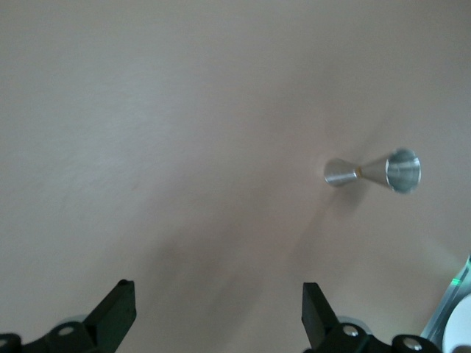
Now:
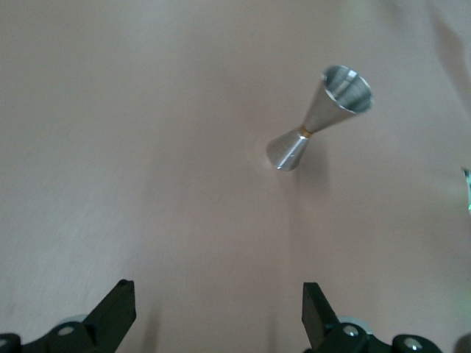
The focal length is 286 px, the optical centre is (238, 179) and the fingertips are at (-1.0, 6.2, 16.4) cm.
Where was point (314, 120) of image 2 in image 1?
[369, 171]
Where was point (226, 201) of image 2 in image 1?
[277, 186]
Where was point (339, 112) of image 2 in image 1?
[386, 182]
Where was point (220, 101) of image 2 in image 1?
[314, 109]
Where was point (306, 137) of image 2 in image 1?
[357, 176]
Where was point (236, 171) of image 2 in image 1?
[296, 168]
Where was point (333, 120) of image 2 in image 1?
[380, 181]
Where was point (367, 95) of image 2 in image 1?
[414, 183]
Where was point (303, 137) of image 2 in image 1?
[355, 175]
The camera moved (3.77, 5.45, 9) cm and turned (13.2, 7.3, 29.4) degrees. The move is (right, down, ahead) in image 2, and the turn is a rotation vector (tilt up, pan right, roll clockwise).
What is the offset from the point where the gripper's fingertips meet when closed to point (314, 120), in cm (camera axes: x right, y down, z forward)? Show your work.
In image 1: (369, 171)
Lens distortion: small
Corrected for the turn = (369, 171) rotated by (-13.2, -7.3, -29.4) degrees = (325, 182)
Disparity in y = 182 - 120 = 62 px
Pixels from centre = 182 - 179 = 3 px
Depth = (focal length * move down - pixels from centre * move ahead) / disparity = (286 * 5.45 - 3 * 9) / 62 = (1558.7 - 27) / 62 = 1531.7 / 62 = 24.7 cm
Right of the camera = (x - centre x) * depth / focal length = (314 - 238) * 24.7 / 286 = 6.6 cm
Down from the camera = (y - centre y) * depth / focal length = (120 - 179) * 24.7 / 286 = -5.1 cm
From the fingertips = (right, down, depth) - fingertips = (6.6, -5.1, 24.7) - (-1.0, 6.2, 16.4) = (7.6, -11.3, 8.3) cm
If I closed now, would that point be between the fingertips? no
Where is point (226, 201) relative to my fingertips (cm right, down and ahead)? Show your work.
In image 1: (277, 186)
Lens distortion: small
Corrected for the turn = (277, 186) rotated by (-13.2, -7.3, -29.4) degrees = (257, 239)
Disparity in y = 239 - 201 = 38 px
Pixels from centre = 239 - 179 = 60 px
Depth = (focal length * move down - pixels from centre * move ahead) / disparity = (286 * 5.45 - 60 * 9) / 38 = (1558.7 - 540) / 38 = 1018.7 / 38 = 26.8 cm
Right of the camera = (x - centre x) * depth / focal length = (226 - 238) * 26.8 / 286 = -1.1 cm
Down from the camera = (y - centre y) * depth / focal length = (201 - 179) * 26.8 / 286 = 2.1 cm
From the fingertips = (right, down, depth) - fingertips = (-1.1, 2.1, 26.8) - (-1.0, 6.2, 16.4) = (-0.1, -4.1, 10.4) cm
If I closed now, would that point be between the fingertips? no
